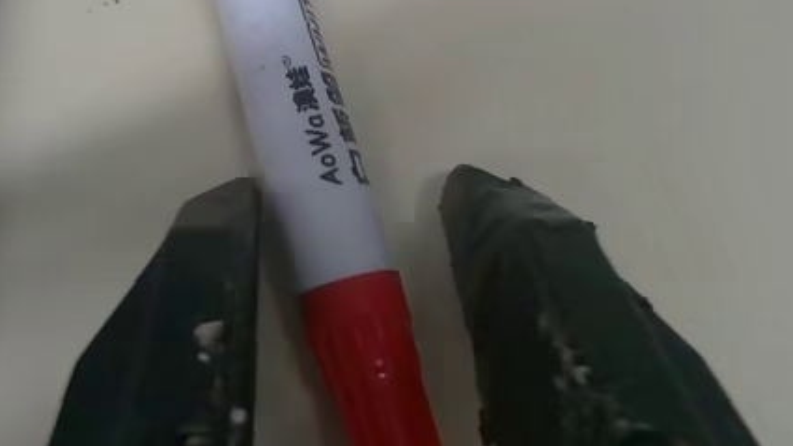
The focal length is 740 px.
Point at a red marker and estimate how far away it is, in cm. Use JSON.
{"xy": [297, 112], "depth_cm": 10.2}
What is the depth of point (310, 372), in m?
0.100
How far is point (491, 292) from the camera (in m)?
0.092
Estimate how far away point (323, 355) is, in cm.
9.3
